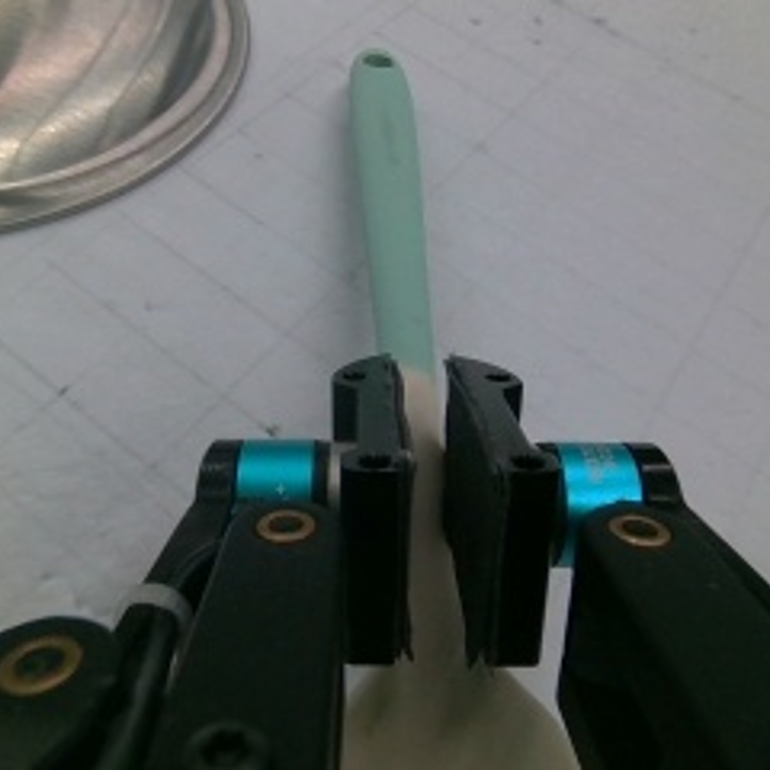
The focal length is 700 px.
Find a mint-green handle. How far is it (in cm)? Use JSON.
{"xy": [396, 210], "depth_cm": 14.9}
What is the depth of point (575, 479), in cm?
7.3
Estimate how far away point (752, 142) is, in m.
0.20
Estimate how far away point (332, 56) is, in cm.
19.5
